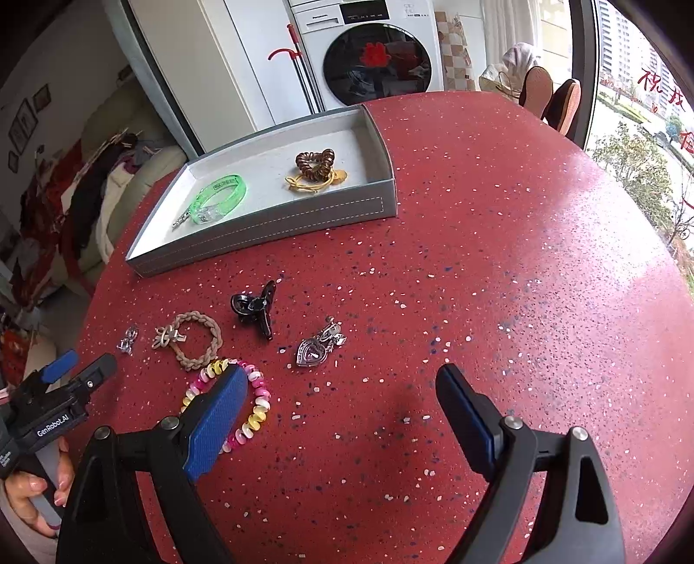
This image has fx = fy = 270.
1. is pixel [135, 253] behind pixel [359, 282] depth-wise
yes
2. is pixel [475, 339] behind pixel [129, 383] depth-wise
no
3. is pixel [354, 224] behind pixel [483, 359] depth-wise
yes
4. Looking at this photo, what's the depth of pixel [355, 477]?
11.7 centimeters
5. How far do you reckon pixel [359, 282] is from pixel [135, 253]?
26.0 centimeters
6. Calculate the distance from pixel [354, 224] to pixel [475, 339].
13.0 centimeters
